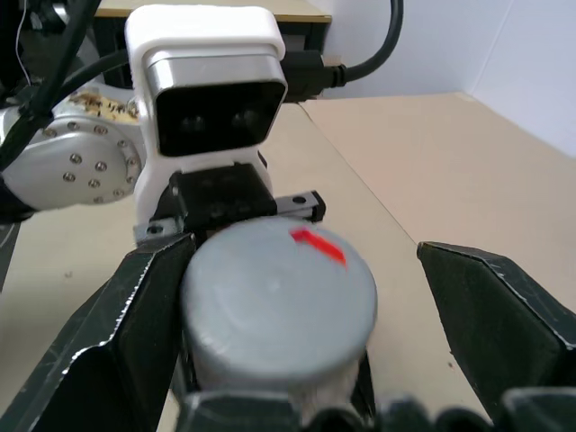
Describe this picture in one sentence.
A close view from a robot's gripper shows a round grey-topped object between dark jaws, with a white camera-like device, a silver robot joint and black cables behind it over pale table surfaces.
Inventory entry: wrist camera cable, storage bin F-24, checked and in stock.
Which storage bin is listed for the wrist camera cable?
The wrist camera cable is listed in storage bin F-24.
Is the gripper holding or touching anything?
The round grey-topped object is between its open jaws, but it isn't clear that they are touching it.
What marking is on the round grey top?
A red stripe
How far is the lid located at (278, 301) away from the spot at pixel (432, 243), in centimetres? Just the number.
4.7
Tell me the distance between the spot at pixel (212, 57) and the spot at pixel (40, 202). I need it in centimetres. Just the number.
14.6
